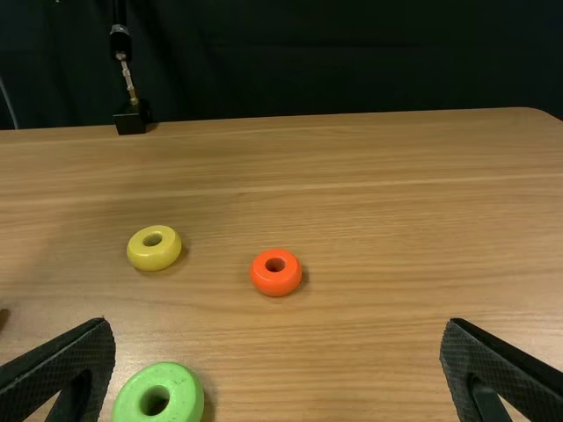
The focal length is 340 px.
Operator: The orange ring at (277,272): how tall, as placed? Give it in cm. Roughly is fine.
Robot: 2 cm.
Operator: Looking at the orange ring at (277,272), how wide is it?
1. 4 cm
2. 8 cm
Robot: 1. 4 cm
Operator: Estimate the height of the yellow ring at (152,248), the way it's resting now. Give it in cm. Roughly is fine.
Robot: 2 cm.
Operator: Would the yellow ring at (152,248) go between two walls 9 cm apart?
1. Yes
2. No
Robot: 1. Yes
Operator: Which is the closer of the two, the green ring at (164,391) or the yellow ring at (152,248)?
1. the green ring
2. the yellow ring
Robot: 1. the green ring
